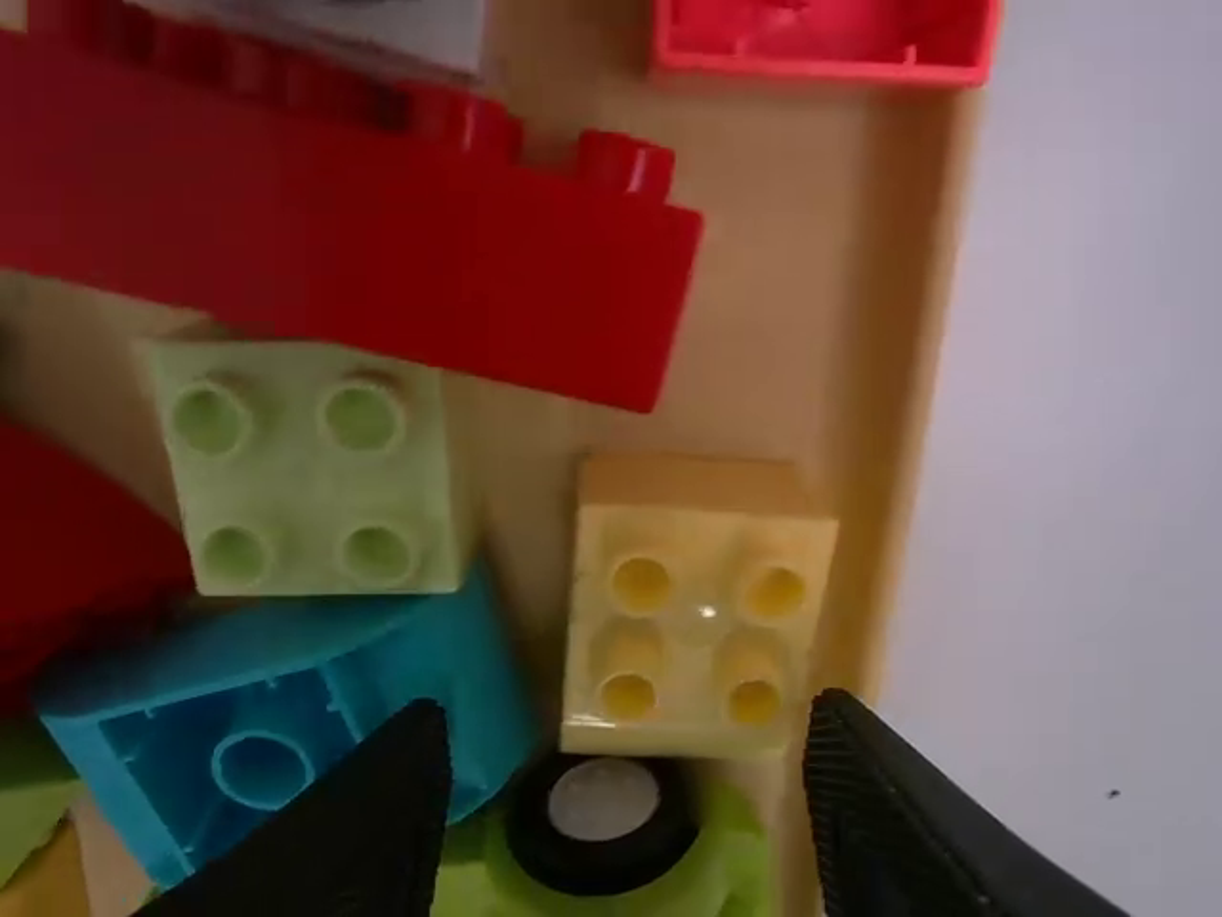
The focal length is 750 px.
A gripper closing on the yellow two-by-two block seen at (699,608) needs an opening of about 32mm.
Along the camera's viewing axis, the pale green block seen at (306,463) is 85mm out.
From where the picture was taken, the long red block seen at (382,213) is about 65mm away.
